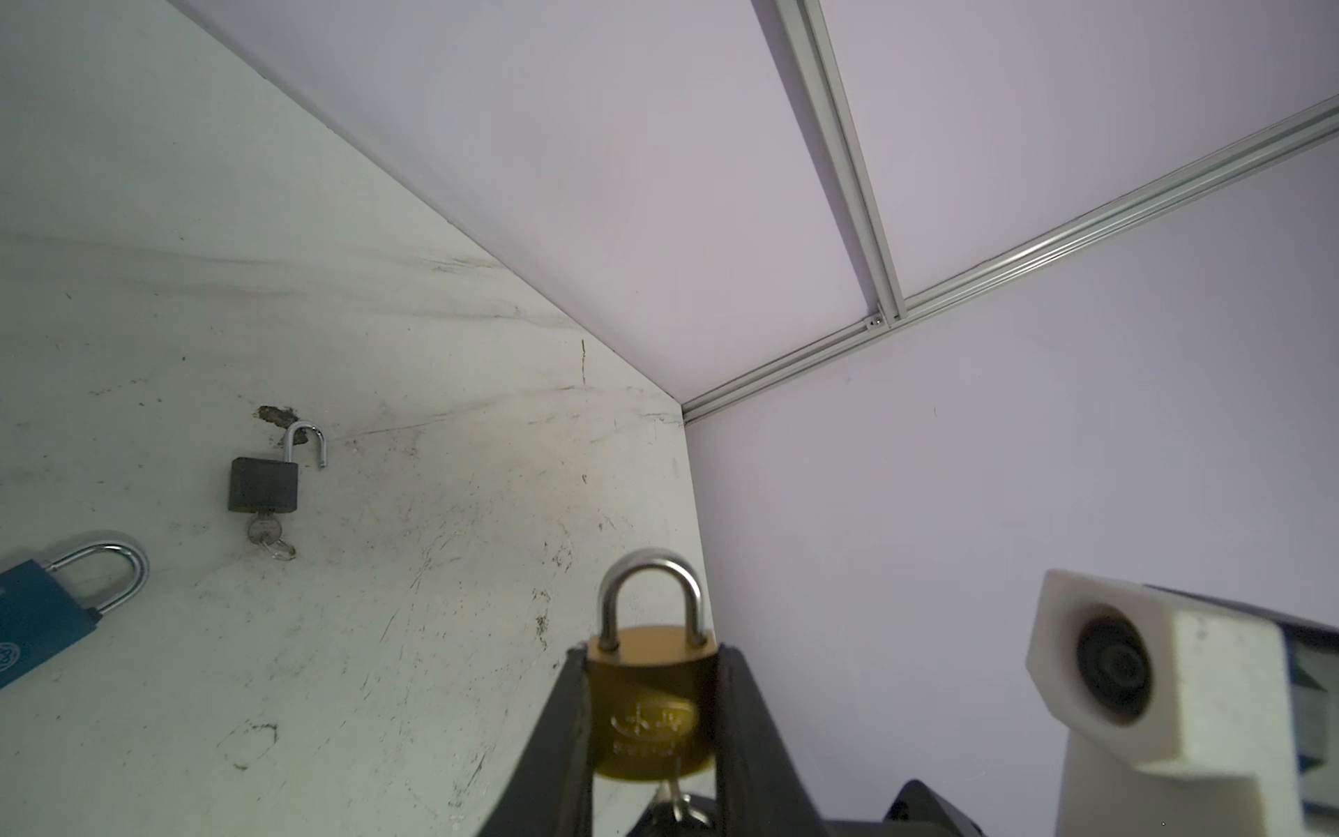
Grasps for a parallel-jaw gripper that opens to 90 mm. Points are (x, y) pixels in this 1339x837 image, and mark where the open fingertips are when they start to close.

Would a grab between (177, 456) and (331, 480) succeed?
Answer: Yes

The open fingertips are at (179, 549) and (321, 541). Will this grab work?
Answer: No

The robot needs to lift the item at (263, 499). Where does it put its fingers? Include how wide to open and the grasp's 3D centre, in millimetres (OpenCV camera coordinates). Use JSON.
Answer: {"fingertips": [[202, 474], [311, 486]], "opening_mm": 54, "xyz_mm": [-240, 39, 286]}

